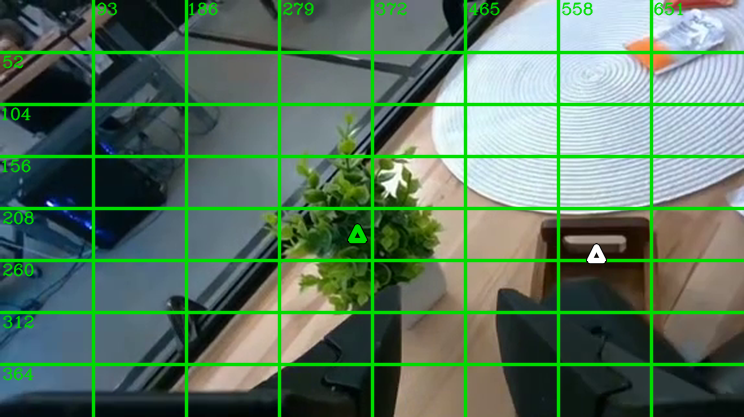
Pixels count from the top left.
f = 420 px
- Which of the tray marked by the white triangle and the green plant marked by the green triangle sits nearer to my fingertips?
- The green plant.
